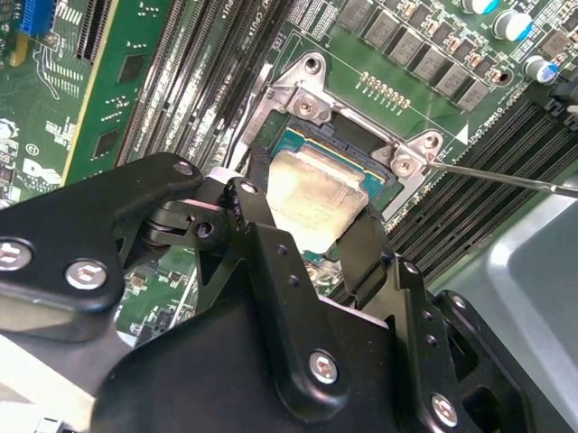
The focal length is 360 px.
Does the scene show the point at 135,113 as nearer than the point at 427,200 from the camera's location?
Yes

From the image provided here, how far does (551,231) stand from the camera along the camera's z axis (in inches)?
6.08

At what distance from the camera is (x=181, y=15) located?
0.12 meters

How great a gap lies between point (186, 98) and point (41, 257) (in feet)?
0.29

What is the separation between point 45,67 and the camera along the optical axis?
129mm

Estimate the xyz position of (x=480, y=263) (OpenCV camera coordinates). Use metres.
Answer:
(0.095, 0.024, 0.175)

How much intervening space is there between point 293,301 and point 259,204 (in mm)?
40

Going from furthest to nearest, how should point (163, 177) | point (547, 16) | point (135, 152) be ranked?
point (135, 152) → point (547, 16) → point (163, 177)

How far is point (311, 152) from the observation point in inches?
5.45

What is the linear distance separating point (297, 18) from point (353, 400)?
112 millimetres

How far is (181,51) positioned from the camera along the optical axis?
0.403ft

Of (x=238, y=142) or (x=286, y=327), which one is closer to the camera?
(x=286, y=327)

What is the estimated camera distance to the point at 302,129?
5.40 inches

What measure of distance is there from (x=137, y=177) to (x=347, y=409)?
0.232ft

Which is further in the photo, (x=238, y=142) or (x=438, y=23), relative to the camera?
(x=238, y=142)

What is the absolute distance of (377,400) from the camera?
6.9cm

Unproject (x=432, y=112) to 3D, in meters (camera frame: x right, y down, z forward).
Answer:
(0.055, -0.039, 0.135)

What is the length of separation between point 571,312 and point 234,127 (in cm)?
14.5

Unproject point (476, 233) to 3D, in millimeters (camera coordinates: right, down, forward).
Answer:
(89, 9, 167)

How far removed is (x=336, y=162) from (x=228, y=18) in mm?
63

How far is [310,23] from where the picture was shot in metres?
0.12

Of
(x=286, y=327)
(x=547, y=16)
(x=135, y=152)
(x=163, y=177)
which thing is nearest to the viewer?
(x=286, y=327)

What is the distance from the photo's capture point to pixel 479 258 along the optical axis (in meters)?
0.17
